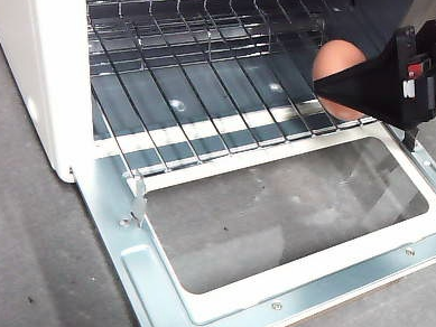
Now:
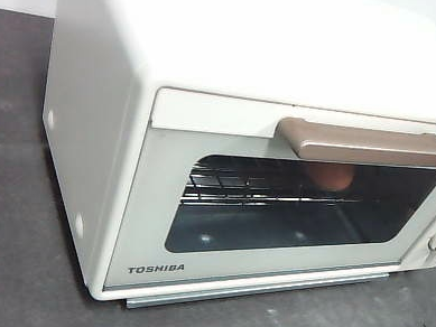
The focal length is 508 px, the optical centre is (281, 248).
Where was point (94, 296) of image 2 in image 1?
[63, 179]
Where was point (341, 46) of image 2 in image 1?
out of view
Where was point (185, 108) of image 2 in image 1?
out of view
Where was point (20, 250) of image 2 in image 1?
out of view
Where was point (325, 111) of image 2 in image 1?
out of view
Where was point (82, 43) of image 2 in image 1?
out of view
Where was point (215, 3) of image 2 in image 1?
out of view
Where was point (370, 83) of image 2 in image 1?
out of view
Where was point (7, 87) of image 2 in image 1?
out of view
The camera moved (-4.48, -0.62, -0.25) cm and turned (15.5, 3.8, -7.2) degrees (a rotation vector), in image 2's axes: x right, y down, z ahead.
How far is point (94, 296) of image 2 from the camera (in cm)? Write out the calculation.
In image 1: (63, 179)
Lens distortion: small
Corrected for the turn = (63, 179) rotated by (-15.5, -3.8, 7.2) degrees = (26, 287)
Disparity in x = 26 − 94 = -68 px
Pixels from centre = 26 − 281 = -255 px
Depth = (focal length × move right − pixels from centre × move ahead) / disparity = (508 × (-4.48) − (-255) × (-0.25)) / (-68) = (-2275.84 − 63.75) / (-68) = -2339.59 / (-68) = 34.4 cm
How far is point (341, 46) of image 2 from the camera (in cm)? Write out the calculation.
In image 1: out of view, so can't triangulate
Depth ≈ 37.0 cm
